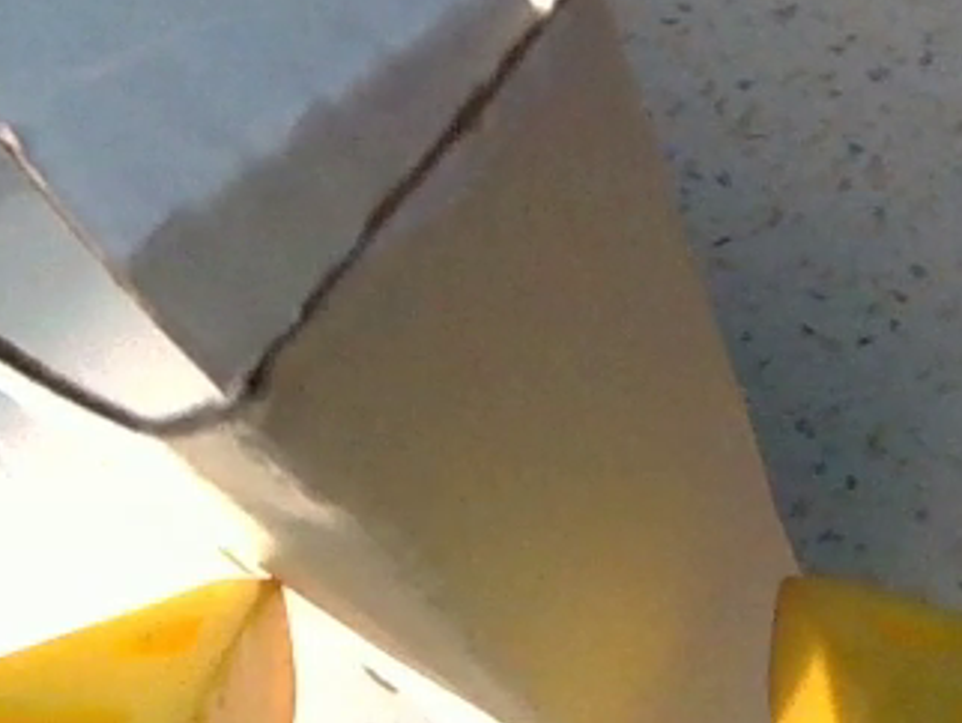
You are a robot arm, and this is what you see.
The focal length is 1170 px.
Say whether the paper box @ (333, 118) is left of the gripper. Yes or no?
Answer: Yes
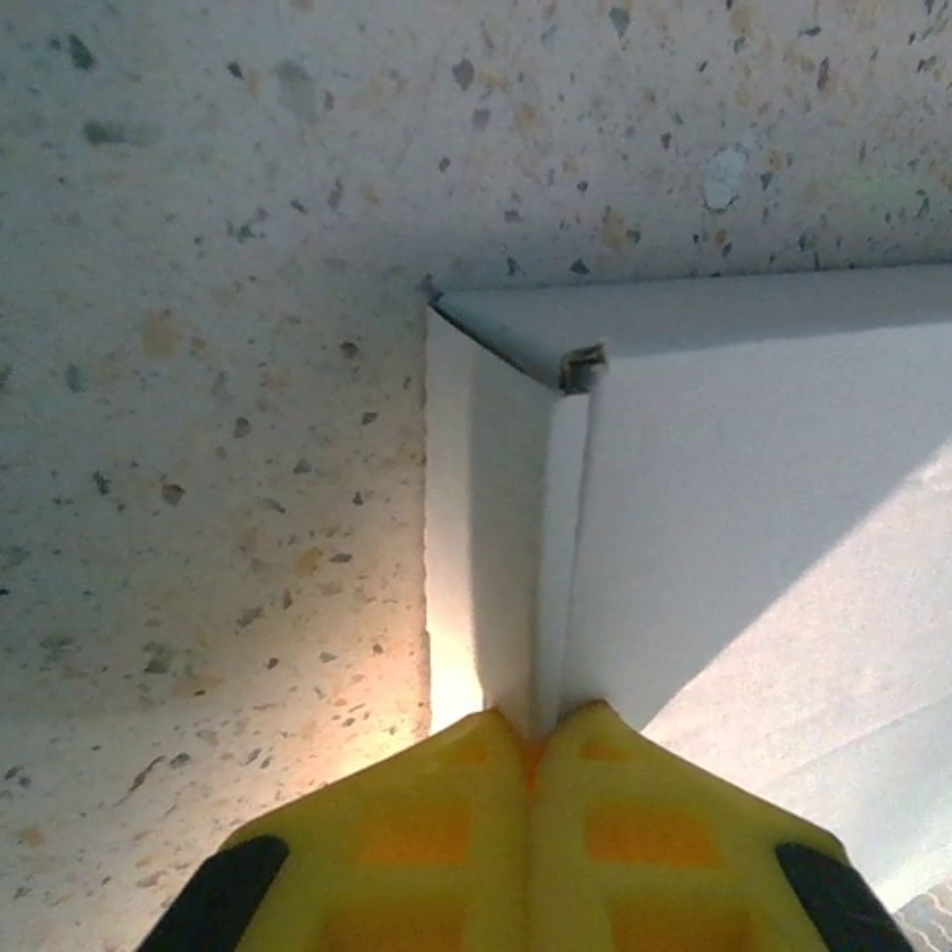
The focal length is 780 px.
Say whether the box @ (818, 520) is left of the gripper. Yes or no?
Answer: No
